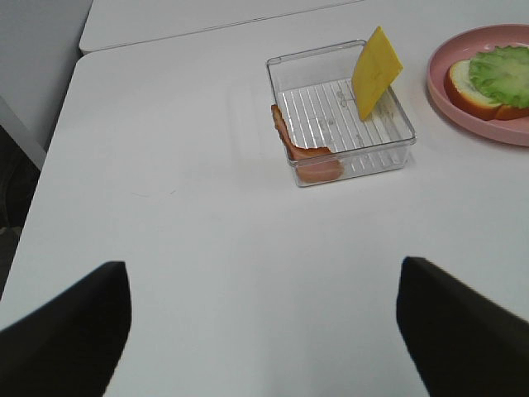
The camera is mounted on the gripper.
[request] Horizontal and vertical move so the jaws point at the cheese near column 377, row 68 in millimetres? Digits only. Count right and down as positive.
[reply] +140, -24
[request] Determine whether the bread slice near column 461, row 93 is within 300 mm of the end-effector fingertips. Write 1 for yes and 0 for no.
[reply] 0
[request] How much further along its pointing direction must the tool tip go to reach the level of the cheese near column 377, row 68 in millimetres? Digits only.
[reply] 395
